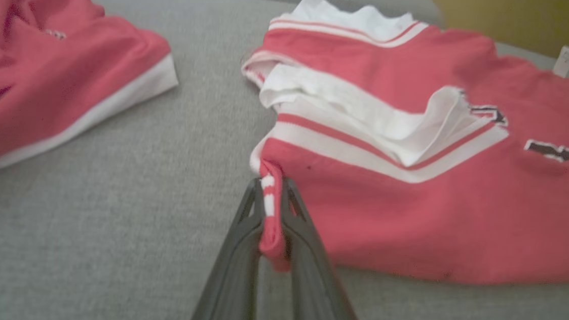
Prompt: Pixel (208, 42) — depth in millimeters?
Response: 205

Prompt: Pixel (141, 138) — depth in millimeters?
Response: 135

Prompt: Pixel (83, 29) — depth in millimeters?
Response: 133

Prompt: Pixel (273, 80) — depth in millimeters?
Response: 140

Prompt: Pixel (451, 91) — depth in millimeters?
Response: 139

Prompt: Pixel (138, 12) — depth in millimeters?
Response: 224

Prompt: Guess how far pixel (44, 178) is from the lens. (in millimeters)
Response: 112

Prompt: how far apart pixel (208, 42) and pixel (83, 29)
(in millimeters)
Response: 91

